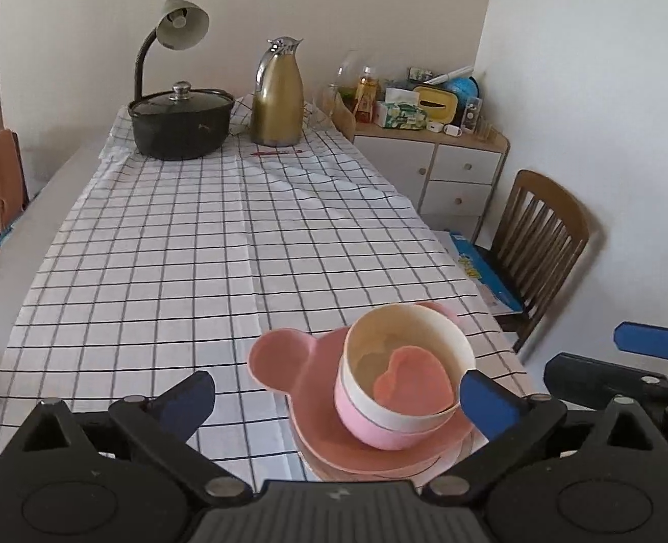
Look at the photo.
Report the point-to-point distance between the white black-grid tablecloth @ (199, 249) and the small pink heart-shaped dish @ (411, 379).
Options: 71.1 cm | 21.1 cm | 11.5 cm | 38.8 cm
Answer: 38.8 cm
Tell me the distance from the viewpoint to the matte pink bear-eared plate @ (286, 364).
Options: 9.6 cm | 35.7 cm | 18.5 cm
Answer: 35.7 cm
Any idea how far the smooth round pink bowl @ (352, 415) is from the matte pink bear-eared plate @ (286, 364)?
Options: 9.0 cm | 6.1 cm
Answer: 9.0 cm
